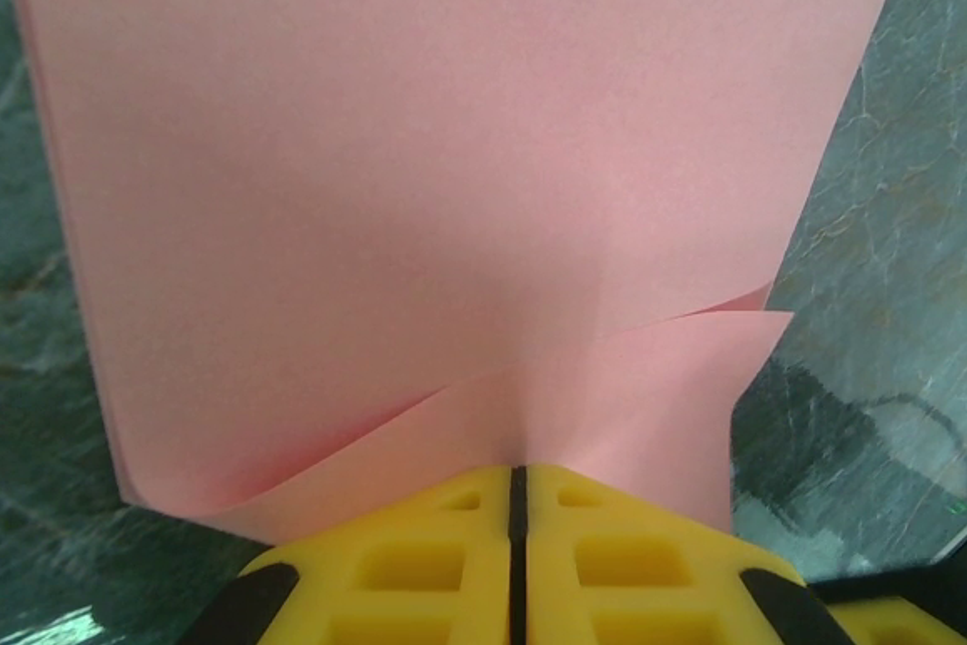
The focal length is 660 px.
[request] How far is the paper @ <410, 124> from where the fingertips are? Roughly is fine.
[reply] 6 centimetres
